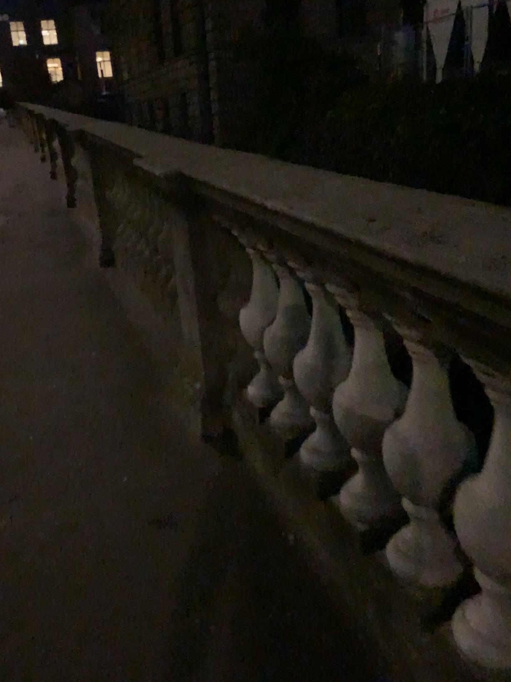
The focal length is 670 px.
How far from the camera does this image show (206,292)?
2.56 meters

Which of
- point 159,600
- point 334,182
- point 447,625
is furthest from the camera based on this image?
point 159,600

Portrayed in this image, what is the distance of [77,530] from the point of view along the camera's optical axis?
7.22ft

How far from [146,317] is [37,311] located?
91 centimetres

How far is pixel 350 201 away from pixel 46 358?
267 cm

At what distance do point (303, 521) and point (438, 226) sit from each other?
3.78ft

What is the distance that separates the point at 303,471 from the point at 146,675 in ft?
2.34

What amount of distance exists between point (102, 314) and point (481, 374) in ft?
11.5

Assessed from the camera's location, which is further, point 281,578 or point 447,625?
point 281,578

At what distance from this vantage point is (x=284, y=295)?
2.10 m

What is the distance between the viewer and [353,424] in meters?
1.63

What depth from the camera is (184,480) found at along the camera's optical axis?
244 centimetres

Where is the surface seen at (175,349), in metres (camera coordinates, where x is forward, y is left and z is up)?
(3.63, 0.44, -0.04)

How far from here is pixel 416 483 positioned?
4.59ft

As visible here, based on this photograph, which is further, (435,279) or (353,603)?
(353,603)

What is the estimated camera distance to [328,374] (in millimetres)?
1720

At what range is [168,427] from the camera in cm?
285

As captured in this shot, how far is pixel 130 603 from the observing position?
73.3 inches

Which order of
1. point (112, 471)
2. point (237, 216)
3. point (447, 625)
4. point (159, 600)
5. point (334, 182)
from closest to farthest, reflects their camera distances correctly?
1. point (447, 625)
2. point (334, 182)
3. point (159, 600)
4. point (237, 216)
5. point (112, 471)

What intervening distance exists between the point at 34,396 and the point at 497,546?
2.56 m

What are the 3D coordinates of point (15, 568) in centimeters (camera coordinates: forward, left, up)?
(205, 74, -70)

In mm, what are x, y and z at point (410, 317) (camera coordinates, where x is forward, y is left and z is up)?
(1177, -270, 41)

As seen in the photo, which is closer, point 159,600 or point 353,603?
point 353,603
